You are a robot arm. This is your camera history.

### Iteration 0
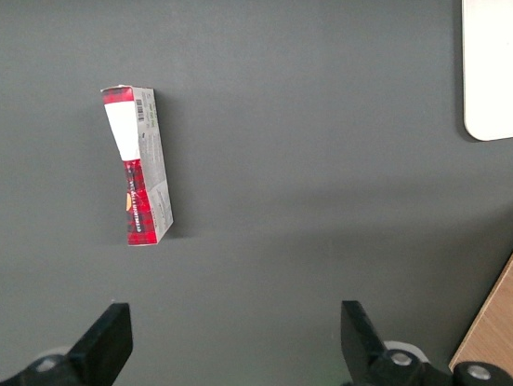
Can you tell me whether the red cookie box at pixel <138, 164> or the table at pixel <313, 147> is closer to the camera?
the red cookie box
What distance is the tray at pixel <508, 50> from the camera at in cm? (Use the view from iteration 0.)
51.5 cm

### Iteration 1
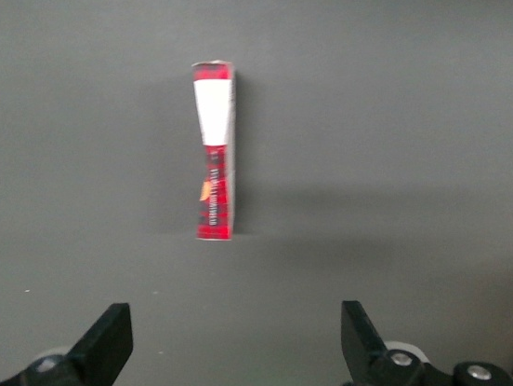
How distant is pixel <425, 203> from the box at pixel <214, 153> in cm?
32.8 cm
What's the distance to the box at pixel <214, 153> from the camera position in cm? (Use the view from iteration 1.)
42.1 cm
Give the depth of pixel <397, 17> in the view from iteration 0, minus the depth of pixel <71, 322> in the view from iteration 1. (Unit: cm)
-9.2 cm
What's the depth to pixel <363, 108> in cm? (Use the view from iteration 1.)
50.6 cm
